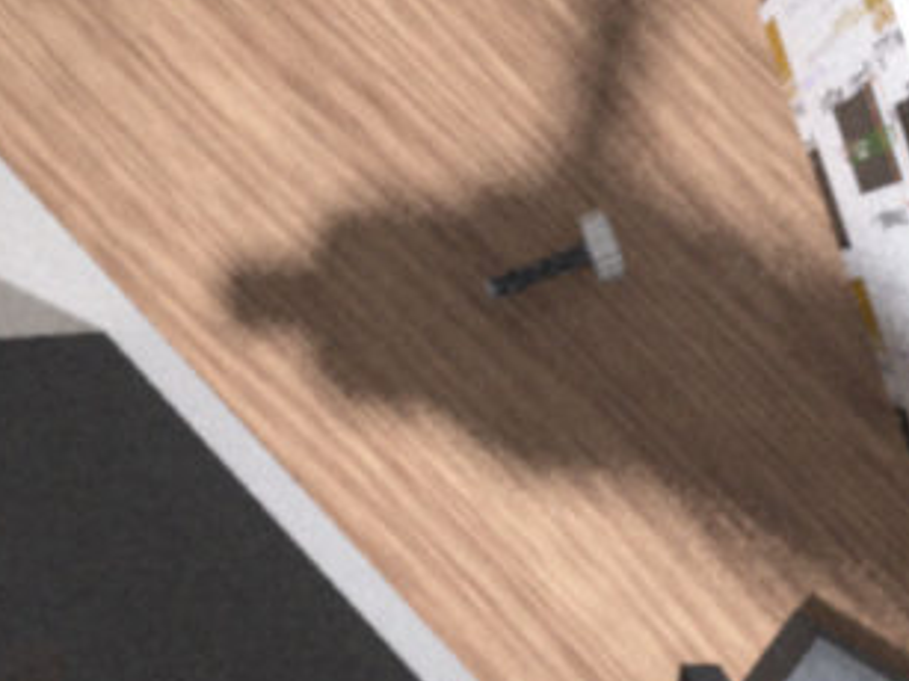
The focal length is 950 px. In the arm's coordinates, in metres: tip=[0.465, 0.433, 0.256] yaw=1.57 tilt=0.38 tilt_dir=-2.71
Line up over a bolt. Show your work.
Bolt: pixel (567, 262)
Where the gripper would land: (453, 476)
Offset right in the image ~ 0.036 m
Offset up in the image ~ 0.076 m
Image right, in the arm's axes = (cos(yaw), sin(yaw)) = (cos(1.57), sin(1.57)) = (0.001, 1.000)
Image up, in the arm's axes = (-sin(yaw), cos(yaw)) = (-1.000, 0.001)
Move = offset right * image right + offset up * image up = 0.036 * (0.001, 1.000) + 0.076 * (-1.000, 0.001) = (-0.076, 0.036) m
Goal = tip + move = (0.465, 0.433) + (-0.076, 0.036) = (0.389, 0.469) m
Length of the move = sqrt((-0.076)**2 + 0.036**2) = 0.084 m
Lined up before moving (within 0.02 m)? 0.084 >= 0.02, so no
